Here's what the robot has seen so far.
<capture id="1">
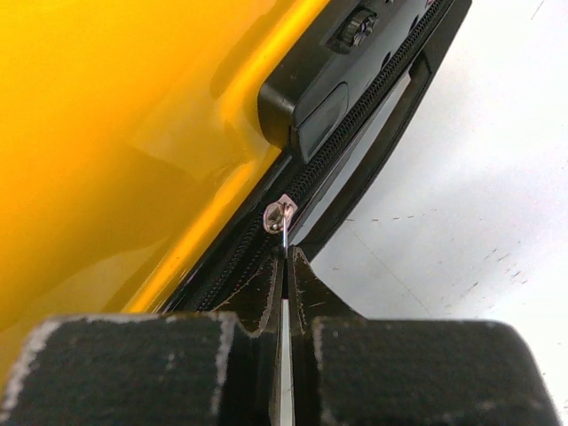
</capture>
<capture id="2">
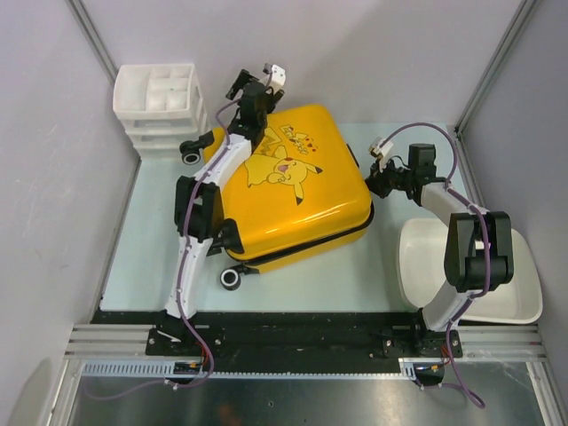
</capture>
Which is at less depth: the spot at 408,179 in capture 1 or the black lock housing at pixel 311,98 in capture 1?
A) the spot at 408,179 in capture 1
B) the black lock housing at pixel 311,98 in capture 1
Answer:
B
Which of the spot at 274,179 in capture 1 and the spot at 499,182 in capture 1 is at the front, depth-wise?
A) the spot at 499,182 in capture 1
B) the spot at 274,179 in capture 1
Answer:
B
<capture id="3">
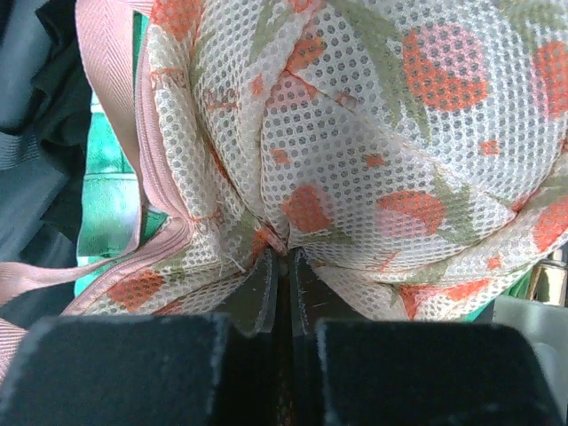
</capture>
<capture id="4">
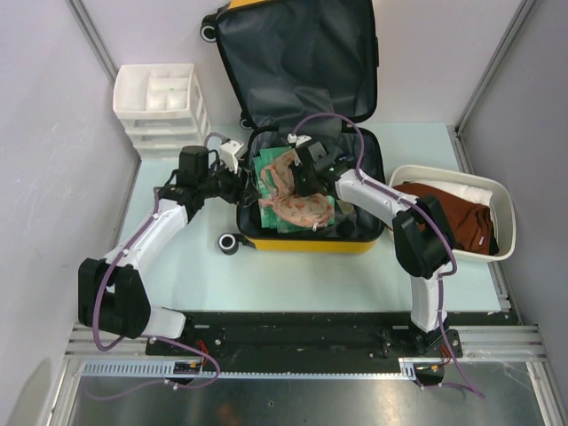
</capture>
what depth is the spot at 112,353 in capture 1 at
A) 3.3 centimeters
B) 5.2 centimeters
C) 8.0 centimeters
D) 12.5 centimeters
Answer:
A
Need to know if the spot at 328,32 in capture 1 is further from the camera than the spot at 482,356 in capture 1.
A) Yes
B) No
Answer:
A
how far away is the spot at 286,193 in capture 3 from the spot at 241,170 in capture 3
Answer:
1.9 centimeters.
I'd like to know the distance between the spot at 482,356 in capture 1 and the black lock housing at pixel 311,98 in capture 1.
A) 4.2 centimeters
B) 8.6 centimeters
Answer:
B
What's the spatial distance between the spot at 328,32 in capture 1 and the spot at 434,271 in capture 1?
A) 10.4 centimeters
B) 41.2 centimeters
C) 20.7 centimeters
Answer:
C
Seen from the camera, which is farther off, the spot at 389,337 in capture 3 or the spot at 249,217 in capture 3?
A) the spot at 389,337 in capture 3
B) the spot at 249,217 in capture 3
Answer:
B
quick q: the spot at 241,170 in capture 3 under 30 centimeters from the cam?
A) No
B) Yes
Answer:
B
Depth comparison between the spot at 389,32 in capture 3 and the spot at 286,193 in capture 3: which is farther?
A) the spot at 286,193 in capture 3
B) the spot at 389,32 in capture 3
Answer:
A
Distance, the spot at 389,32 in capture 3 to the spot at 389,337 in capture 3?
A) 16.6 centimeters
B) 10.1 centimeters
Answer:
B
